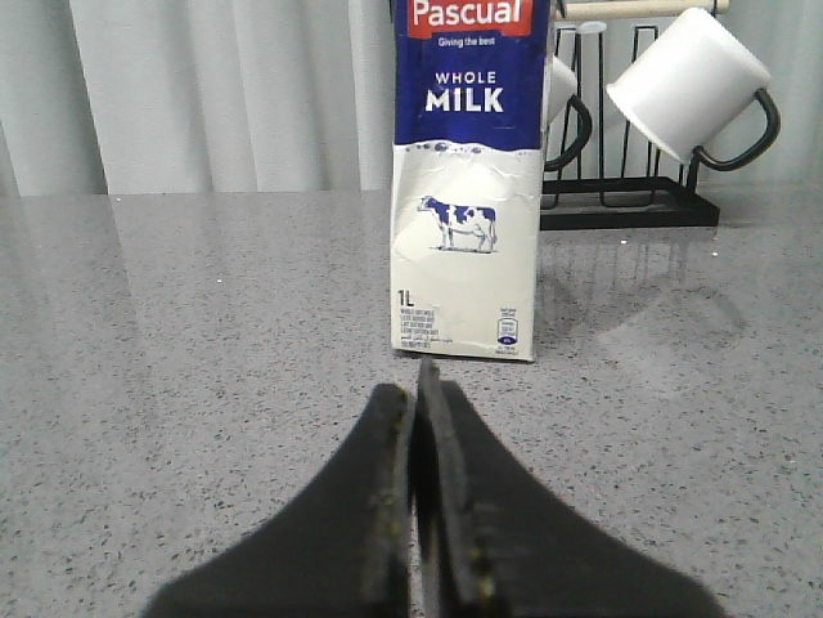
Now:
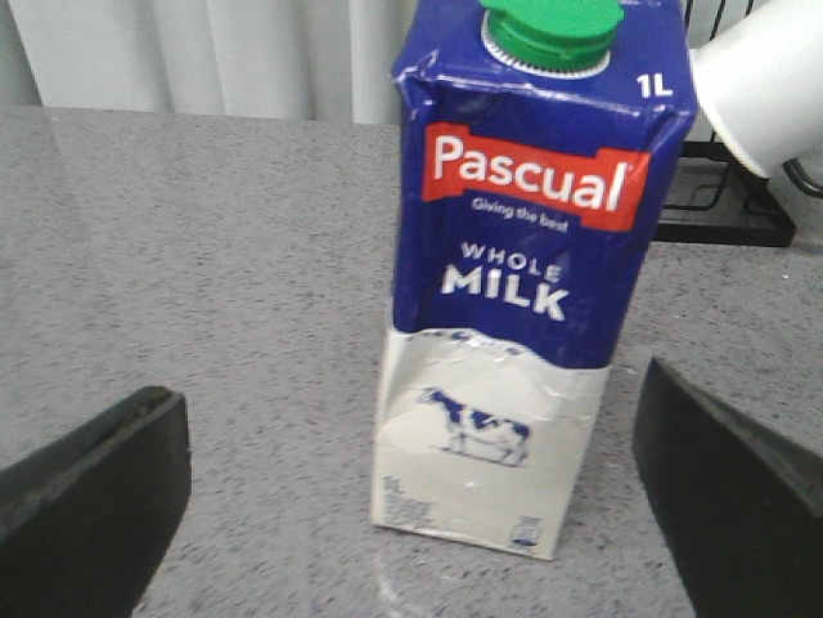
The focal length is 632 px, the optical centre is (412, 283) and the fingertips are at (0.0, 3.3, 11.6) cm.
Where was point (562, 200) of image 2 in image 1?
[489, 22]
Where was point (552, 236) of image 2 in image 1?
[487, 50]
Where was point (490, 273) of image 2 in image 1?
[454, 91]
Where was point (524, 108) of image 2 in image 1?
out of view
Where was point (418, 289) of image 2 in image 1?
[410, 109]
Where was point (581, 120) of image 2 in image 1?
out of view
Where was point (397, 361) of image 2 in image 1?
[401, 172]
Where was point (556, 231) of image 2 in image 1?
[488, 45]
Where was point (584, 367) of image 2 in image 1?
[522, 148]
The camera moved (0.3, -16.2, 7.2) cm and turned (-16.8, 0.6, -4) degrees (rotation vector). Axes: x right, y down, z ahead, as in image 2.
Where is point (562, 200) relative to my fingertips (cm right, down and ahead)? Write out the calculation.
Same point in image 1: (489, 22)
Lens distortion: small
Without the rotation = (489, 22) rotated by (16.8, -0.6, 4) degrees = (525, -225)
Disparity in y = -225 - 200 = -425 px
Pixels from centre = -225 - 283 = -508 px
Depth = (focal length * move down - pixels from centre * move ahead) / disparity = (632 * (-16.2) - (-508) * 7.2) / (-425) = (-10238.4 - (-3657.6)) / (-425) = -6580.8 / (-425) = 15.5 cm
Right of the camera = (x - centre x) * depth / focal length = (562 - 412) * 15.5 / 632 = 3.7 cm
Down from the camera = (y - centre y) * depth / focal length = (200 - 283) * 15.5 / 632 = -2.0 cm
From the fingertips = (right, down, depth) - fingertips = (3.7, -2.0, 15.5) - (0.0, 3.3, 11.6) = (3.7, -5.3, 3.9) cm
Between the fingers? no
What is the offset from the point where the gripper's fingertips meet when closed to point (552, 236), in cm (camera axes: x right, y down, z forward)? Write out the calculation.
Same point in image 1: (487, 50)
Lens distortion: small
Without the rotation = (487, 50) rotated by (16.8, -0.6, 4) degrees = (519, -186)
Disparity in y = -186 - 236 = -422 px
Pixels from centre = -186 - 283 = -469 px
Depth = (focal length * move down - pixels from centre * move ahead) / disparity = (632 * (-16.2) - (-469) * 7.2) / (-422) = (-10238.4 - (-3376.8)) / (-422) = -6861.6 / (-422) = 16.3 cm
Right of the camera = (x - centre x) * depth / focal length = (552 - 412) * 16.3 / 632 = 3.6 cm
Down from the camera = (y - centre y) * depth / focal length = (236 - 283) * 16.3 / 632 = -1.2 cm
From the fingertips = (right, down, depth) - fingertips = (3.6, -1.2, 16.3) - (0.0, 3.3, 11.6) = (3.6, -4.5, 4.7) cm
Between the fingers? no
